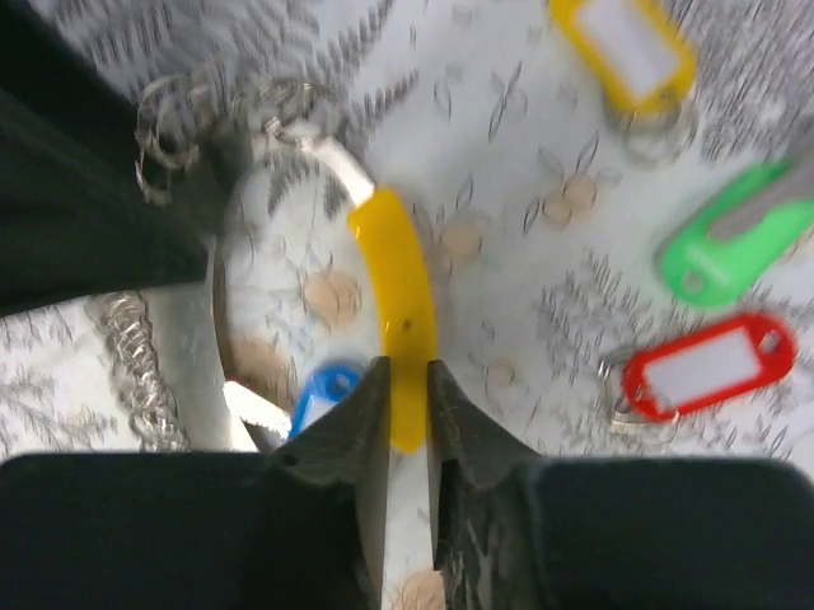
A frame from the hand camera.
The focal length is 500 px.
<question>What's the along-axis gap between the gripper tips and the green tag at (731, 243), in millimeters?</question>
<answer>16</answer>
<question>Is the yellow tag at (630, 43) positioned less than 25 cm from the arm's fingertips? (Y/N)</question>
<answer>Y</answer>
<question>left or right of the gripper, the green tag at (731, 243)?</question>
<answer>right</answer>
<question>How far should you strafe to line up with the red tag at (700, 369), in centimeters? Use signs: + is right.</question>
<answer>8.4</answer>
